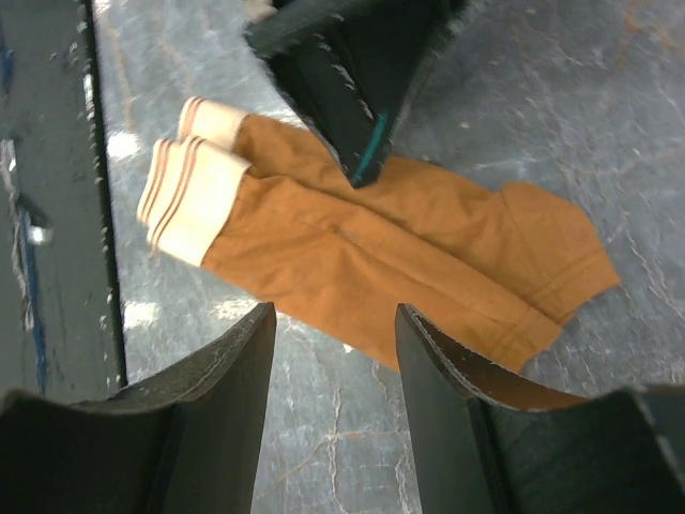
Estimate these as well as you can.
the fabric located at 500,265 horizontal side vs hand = right
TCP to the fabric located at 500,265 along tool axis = 2 inches
